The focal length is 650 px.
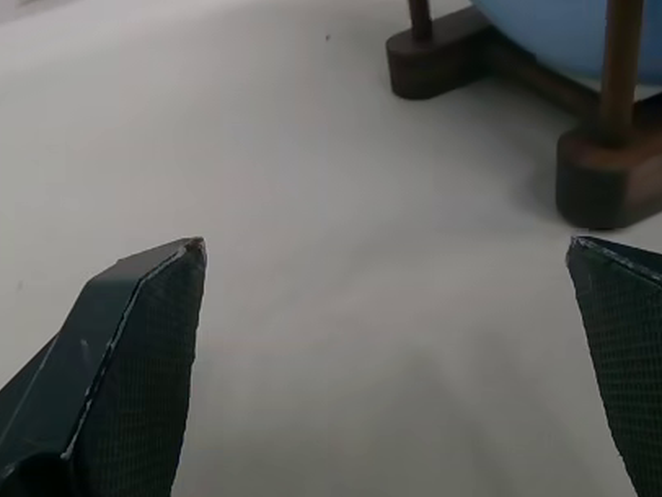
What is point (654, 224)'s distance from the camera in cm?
16.8

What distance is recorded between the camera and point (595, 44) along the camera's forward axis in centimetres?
15.6

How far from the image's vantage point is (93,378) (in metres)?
0.064

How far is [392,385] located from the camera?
0.450 feet

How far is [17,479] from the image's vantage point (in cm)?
5.8

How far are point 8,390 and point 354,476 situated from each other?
0.231 ft

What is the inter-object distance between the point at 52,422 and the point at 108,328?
0.48 inches

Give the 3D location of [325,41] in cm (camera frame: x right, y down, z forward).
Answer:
(-0.3, -9.5, 28.8)

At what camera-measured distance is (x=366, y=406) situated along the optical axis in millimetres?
134

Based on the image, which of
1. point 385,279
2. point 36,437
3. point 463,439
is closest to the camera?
point 36,437

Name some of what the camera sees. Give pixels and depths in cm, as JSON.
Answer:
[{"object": "rack", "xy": [622, 162], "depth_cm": 15.7}]

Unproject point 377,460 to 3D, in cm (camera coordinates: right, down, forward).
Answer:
(0.9, 3.9, 12.2)

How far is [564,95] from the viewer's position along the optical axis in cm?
19.7

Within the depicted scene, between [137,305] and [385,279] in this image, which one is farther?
[385,279]

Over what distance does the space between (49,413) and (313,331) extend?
94 millimetres

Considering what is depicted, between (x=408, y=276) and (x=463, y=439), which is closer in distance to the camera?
(x=463, y=439)

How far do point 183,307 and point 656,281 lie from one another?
0.206ft

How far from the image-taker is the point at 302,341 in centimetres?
15.2
